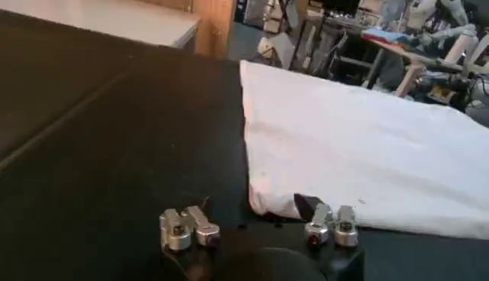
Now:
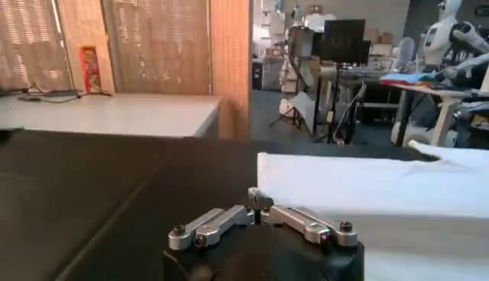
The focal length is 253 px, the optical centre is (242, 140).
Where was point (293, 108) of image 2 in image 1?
[272, 49]
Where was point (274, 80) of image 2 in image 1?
[258, 15]
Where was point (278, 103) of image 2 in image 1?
[258, 40]
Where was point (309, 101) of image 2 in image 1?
[289, 44]
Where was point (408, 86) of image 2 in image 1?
[385, 44]
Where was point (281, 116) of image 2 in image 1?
[258, 55]
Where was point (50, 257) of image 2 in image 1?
[26, 121]
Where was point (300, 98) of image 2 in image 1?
[281, 39]
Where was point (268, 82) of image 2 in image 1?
[251, 15]
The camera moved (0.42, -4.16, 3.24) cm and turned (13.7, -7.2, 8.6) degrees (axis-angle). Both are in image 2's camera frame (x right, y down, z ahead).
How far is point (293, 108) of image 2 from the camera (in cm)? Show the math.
Same point in image 1: (272, 49)
Lens distortion: small
Without the rotation = (272, 49) rotated by (-13.7, 7.2, -8.6) degrees = (293, 106)
Parallax in y = 106 − 108 = -2 px, too small to triangulate
Depth by eye ≈ 351.1 cm
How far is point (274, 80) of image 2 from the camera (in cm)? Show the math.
Same point in image 1: (258, 15)
Lens distortion: small
Without the rotation = (258, 15) rotated by (-13.7, 7.2, -8.6) degrees = (274, 79)
Parallax in y = 79 − 80 = -1 px, too small to triangulate
Depth by eye ≈ 670.3 cm
